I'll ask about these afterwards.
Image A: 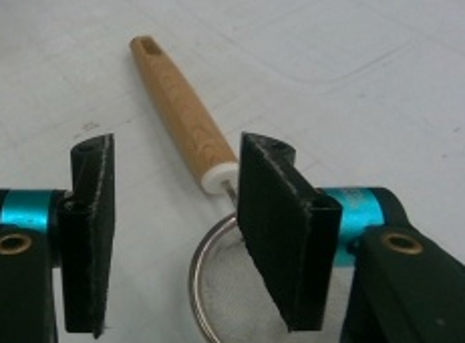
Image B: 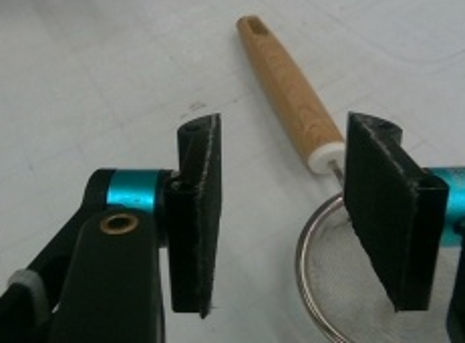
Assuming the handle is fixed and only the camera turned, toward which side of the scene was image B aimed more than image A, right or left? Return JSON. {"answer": "left"}
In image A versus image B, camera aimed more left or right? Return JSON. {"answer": "right"}
